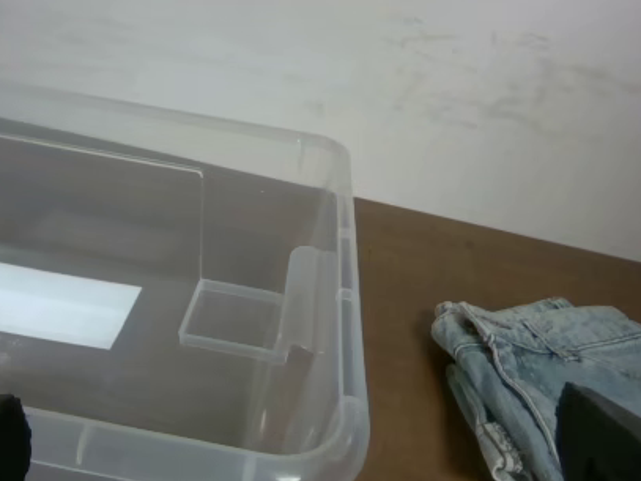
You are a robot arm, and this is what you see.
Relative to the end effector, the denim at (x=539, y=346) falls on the right.
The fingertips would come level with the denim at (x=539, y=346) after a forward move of 22.5 cm.
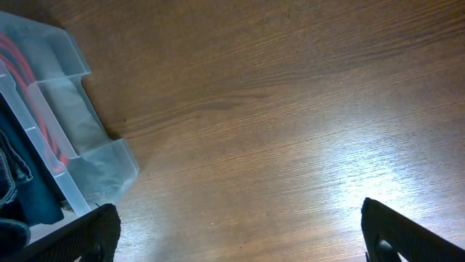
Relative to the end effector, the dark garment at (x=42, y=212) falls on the left.
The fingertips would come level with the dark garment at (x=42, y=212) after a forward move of 15.3 cm.
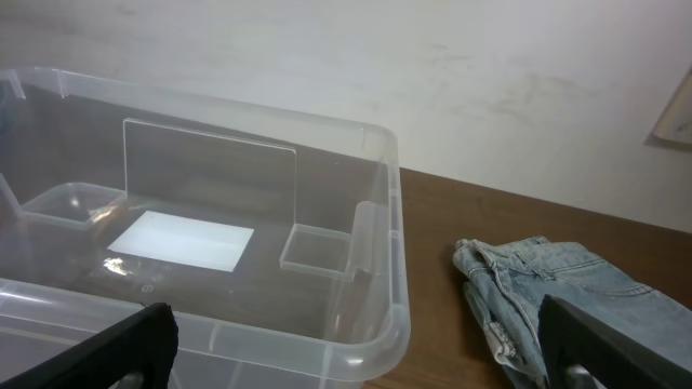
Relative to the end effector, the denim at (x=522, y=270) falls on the right.
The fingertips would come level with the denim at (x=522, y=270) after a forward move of 21.8 cm.
